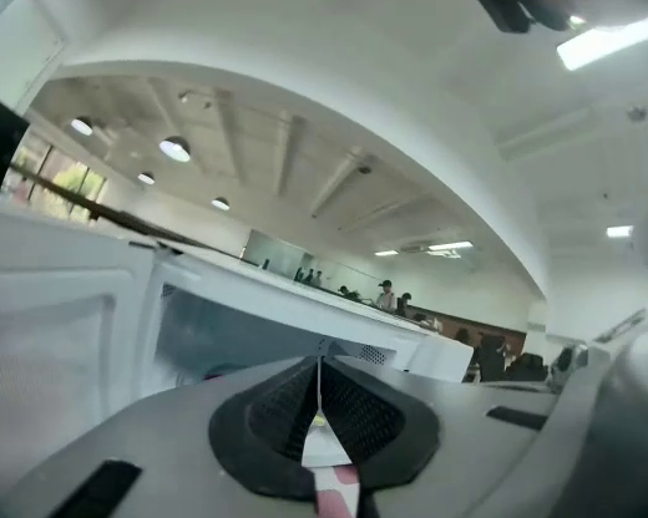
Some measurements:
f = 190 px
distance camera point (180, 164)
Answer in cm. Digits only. 420.9
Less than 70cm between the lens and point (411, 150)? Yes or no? No
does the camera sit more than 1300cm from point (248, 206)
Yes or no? No
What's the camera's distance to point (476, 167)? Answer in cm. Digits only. 161.7
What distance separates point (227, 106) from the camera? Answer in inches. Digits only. 98.0
